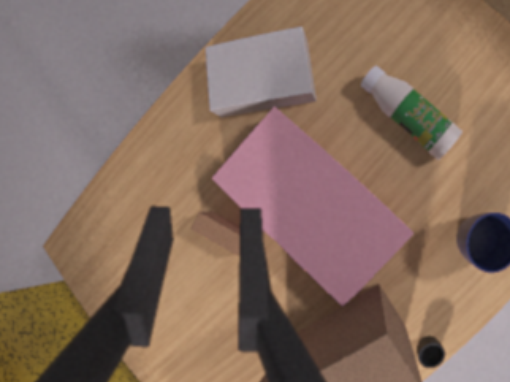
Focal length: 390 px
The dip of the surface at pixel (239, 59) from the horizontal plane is 0°.
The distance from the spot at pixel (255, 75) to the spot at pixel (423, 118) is 19.6 centimeters.
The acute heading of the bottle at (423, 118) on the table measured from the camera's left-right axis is 43°.
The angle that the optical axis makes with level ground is 74°.
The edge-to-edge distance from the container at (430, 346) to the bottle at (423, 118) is 20.3 centimeters.
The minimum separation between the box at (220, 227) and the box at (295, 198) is 2.3 centimeters.
